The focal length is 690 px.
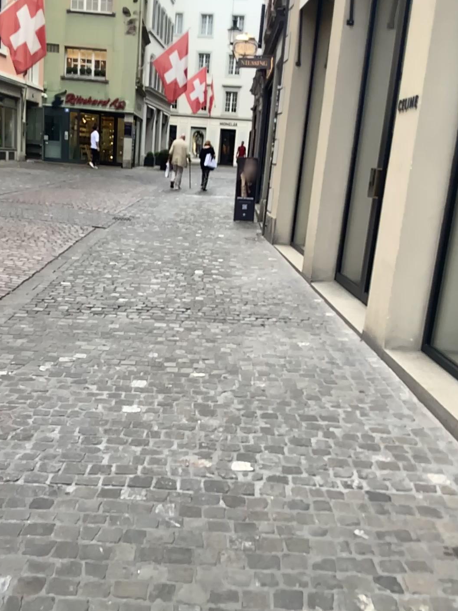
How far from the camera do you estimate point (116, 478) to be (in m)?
2.82

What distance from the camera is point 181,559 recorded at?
229 centimetres

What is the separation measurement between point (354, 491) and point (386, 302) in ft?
7.09

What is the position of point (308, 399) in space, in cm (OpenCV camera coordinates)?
(44, 53, 386)

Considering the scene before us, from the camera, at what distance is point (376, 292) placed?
4888 millimetres

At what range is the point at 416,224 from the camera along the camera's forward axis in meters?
4.62

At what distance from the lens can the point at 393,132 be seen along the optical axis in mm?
4769

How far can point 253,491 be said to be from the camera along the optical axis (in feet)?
9.18

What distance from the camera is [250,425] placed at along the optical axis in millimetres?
3447

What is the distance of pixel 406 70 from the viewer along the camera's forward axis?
4.58 m

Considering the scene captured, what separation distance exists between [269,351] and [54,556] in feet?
8.39

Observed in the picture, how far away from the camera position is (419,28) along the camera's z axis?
14.5ft

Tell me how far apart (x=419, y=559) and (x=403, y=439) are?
108 centimetres

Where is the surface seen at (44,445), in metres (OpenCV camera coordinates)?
(-0.84, 0.64, 3.07)

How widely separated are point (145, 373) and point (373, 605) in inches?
86.3

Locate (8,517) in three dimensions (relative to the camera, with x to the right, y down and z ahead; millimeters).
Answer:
(-806, 777, 2465)
